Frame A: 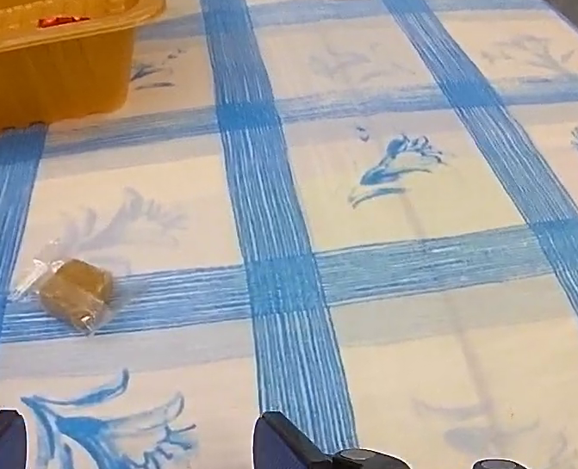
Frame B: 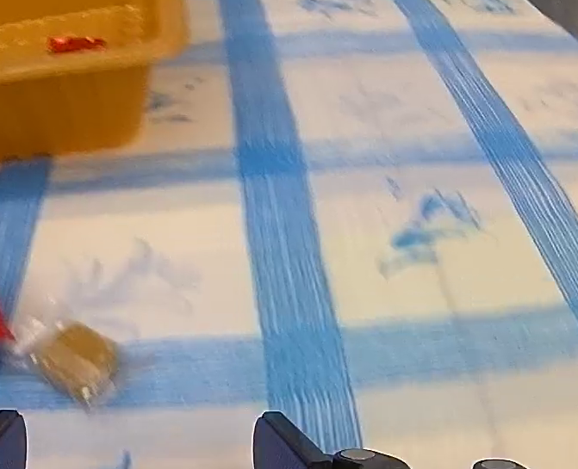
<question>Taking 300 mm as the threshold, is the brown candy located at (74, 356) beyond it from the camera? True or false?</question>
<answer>false</answer>
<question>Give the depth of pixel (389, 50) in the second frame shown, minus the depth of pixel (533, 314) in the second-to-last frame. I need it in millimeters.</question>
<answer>149 mm</answer>
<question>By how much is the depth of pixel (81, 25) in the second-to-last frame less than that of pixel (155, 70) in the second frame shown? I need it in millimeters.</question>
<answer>91 mm</answer>
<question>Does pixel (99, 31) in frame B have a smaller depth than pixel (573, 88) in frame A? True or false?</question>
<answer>false</answer>
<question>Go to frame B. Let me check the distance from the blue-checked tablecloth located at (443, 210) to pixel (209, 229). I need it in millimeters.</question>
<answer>95 mm</answer>
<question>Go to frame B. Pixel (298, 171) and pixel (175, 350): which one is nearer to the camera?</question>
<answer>pixel (175, 350)</answer>
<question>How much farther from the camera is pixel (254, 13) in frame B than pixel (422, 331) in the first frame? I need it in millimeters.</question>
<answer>188 mm</answer>
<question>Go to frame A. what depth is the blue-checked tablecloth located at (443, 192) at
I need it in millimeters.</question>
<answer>259 mm</answer>
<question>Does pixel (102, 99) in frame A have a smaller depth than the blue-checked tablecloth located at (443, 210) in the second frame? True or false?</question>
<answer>false</answer>
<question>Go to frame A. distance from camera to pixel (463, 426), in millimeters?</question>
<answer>182 mm</answer>
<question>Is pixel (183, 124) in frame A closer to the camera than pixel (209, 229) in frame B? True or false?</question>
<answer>false</answer>
